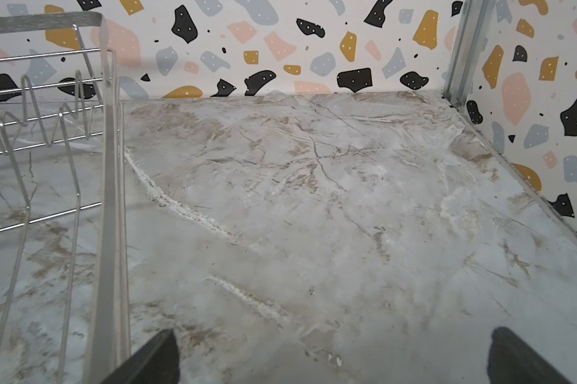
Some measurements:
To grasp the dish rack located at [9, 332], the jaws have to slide left.
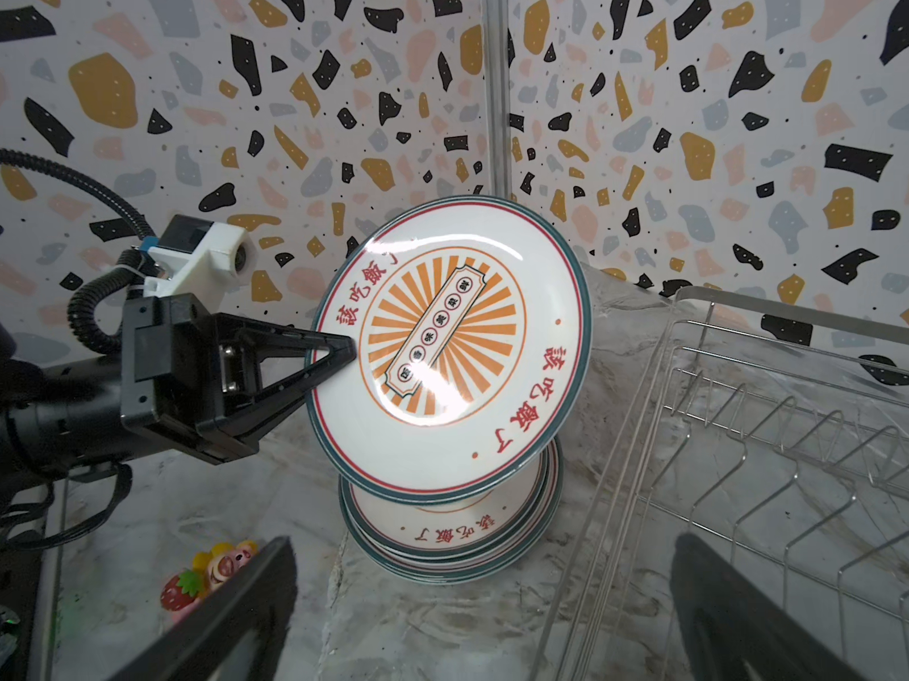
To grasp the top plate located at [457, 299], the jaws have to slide left.
